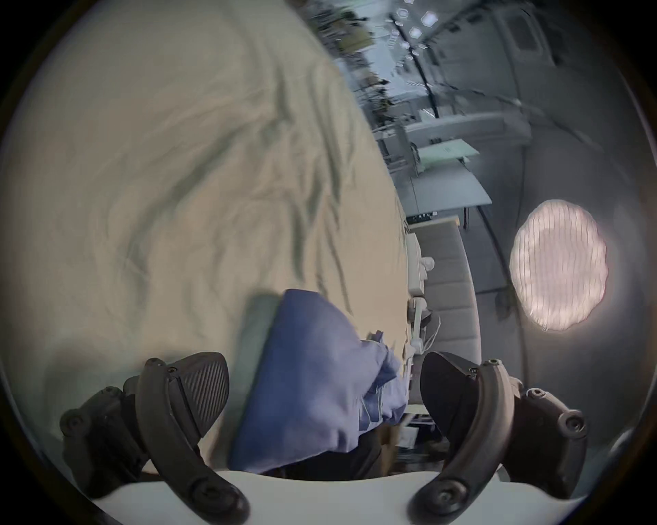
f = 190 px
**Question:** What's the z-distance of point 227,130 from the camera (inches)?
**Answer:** 3.9 inches

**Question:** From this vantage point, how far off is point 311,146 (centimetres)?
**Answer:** 19.9 centimetres

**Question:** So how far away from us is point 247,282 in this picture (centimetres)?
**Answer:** 11.1 centimetres

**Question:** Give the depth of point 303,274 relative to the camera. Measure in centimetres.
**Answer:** 16.5 centimetres

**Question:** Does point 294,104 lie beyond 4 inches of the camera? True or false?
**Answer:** True

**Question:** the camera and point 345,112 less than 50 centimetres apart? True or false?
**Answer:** True

